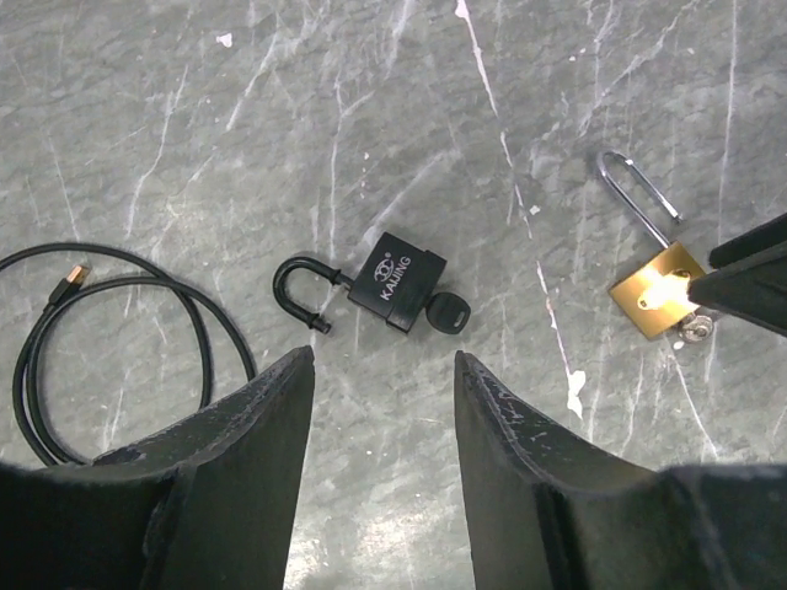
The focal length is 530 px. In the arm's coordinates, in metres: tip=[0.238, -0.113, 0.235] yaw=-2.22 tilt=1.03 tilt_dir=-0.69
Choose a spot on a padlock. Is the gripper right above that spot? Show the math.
Padlock: at (651, 298)
Going straight down, the gripper lands at: (375, 368)
Error right in the image: about 0.190 m
Error up in the image: about 0.050 m
Image right, in the arm's axes = (cos(yaw), sin(yaw)) = (cos(-2.22), sin(-2.22)) = (-0.605, -0.797)
Image up, in the arm's axes = (-sin(yaw), cos(yaw)) = (0.797, -0.605)
Move = error right * image right + error up * image up = 0.190 * (-0.605, -0.797) + 0.050 * (0.797, -0.605) = (-0.075, -0.182) m
Goal = tip + move = (0.238, -0.113) + (-0.075, -0.182) = (0.163, -0.295) m
Length of the move = sqrt((-0.075)^2 + (-0.182)^2) = 0.197 m
Lined up (within 0.02 m)? 0.197 >= 0.02, so no
